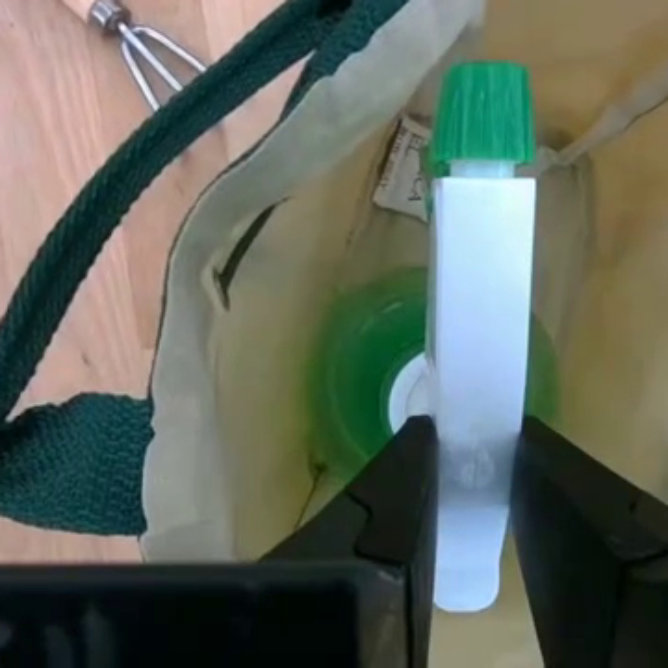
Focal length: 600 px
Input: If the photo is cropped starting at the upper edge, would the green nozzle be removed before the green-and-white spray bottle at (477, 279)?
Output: Yes.
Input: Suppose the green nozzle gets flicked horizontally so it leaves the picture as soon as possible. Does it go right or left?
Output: Right.
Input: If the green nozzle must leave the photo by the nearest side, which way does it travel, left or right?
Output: Right.
